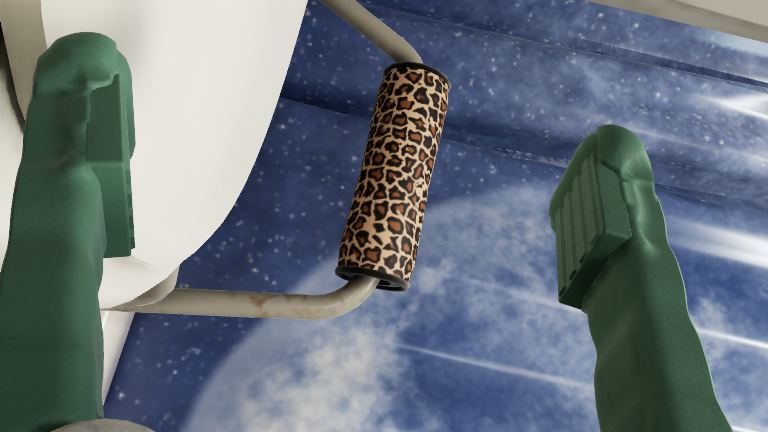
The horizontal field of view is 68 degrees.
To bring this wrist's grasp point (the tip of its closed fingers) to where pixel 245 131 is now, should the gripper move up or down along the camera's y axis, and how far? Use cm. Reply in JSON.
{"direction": "up", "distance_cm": 3.2}

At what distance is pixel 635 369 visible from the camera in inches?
3.45

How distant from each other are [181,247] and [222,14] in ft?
0.349

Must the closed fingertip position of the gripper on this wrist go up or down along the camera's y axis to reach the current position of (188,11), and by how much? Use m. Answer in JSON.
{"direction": "up", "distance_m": 0.053}

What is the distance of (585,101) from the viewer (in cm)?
81.0

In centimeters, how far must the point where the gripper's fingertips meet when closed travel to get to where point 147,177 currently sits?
10.3

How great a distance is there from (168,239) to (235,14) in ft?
0.349

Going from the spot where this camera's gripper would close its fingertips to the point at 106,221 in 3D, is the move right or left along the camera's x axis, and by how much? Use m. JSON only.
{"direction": "left", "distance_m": 0.043}

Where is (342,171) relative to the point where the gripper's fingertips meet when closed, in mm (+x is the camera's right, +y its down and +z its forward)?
(-53, -42, 649)

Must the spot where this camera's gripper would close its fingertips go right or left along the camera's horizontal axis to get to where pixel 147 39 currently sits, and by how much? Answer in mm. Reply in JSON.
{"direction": "left", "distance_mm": 67}

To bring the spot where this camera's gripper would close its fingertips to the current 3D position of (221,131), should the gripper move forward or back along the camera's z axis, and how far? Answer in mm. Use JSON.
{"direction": "forward", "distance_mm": 152}

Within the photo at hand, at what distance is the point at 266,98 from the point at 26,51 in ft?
0.827

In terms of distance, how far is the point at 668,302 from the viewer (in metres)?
0.098

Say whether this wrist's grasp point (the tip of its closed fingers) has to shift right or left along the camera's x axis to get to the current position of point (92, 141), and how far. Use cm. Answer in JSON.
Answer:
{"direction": "left", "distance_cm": 4.3}

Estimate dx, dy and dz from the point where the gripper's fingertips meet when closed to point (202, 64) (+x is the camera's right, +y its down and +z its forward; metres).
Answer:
(-0.069, -0.042, 0.096)

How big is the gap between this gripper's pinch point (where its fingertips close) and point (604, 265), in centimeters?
6.1

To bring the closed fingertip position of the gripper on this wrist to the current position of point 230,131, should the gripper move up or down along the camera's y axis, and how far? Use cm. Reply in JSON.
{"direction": "up", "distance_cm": 2.6}

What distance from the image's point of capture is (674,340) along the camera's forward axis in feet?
0.294

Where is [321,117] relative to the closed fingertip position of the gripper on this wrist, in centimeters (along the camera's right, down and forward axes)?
(-8.3, -11.9, 65.8)

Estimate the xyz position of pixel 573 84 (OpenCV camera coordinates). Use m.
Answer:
(0.273, -0.189, 0.815)
